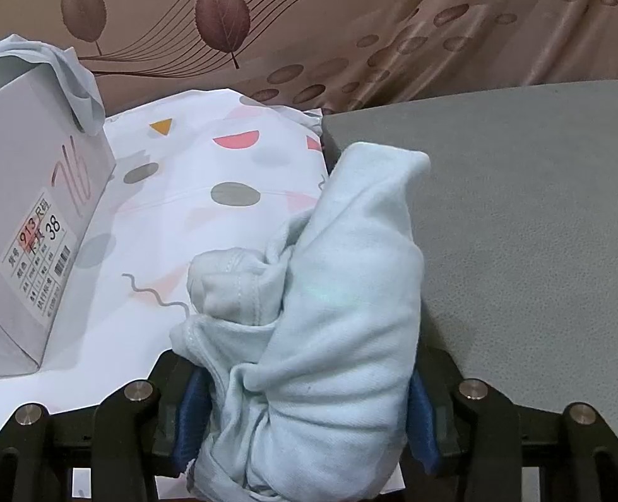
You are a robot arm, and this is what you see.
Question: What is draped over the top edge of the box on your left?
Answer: A pale piece of fabric is draped over the top edge of the box.

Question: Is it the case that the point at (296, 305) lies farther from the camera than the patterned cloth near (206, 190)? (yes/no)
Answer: No.

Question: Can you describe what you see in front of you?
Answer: My black gripper with blue pads is holding a bunched-up, pale cloth item. Behind it are a white surface printed with colourful shapes, a plain grey surface and a white box with a label. Brownish fabric with a leaf pattern hangs across the back.

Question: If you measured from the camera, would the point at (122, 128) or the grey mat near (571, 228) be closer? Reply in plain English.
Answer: The grey mat near (571, 228) is nearer.

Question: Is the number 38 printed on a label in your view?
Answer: Yes, the number 38 is printed on a label.

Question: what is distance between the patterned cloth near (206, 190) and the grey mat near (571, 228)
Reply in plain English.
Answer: It's about 24.1 cm.

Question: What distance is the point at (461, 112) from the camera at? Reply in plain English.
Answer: That's 36.0 cm.

